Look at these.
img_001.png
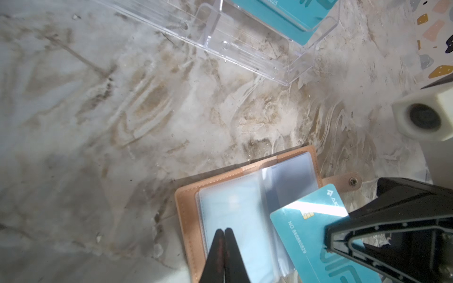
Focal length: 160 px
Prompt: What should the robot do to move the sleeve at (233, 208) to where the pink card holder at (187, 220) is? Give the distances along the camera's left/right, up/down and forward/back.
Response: Left by 0.032 m, down by 0.002 m, back by 0.016 m

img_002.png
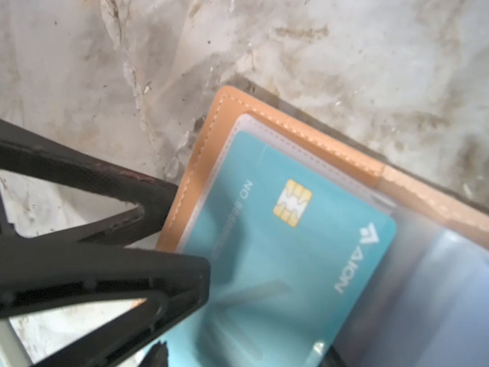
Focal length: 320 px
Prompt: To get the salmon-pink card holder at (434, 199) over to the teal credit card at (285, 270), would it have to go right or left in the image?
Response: Left

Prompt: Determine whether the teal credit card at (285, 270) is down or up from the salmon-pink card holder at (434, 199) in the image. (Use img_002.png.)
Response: Down

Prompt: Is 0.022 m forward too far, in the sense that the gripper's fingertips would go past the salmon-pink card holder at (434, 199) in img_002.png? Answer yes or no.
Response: Yes

